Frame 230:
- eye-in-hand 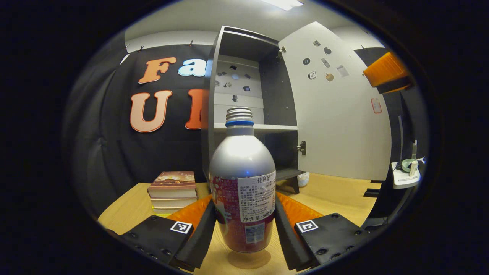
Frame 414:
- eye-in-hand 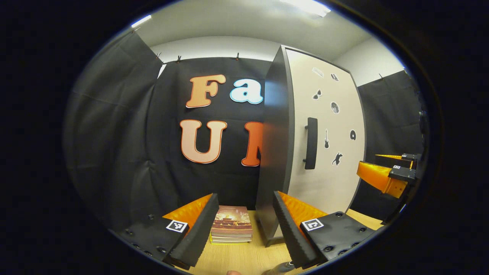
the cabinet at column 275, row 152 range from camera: 40.3 centimeters
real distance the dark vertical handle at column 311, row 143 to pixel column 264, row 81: 75.8 centimeters
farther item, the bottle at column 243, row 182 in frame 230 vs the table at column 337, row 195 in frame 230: the table
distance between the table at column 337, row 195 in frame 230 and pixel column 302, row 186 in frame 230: 18.3 centimeters
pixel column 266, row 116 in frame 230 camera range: 71.4 centimeters
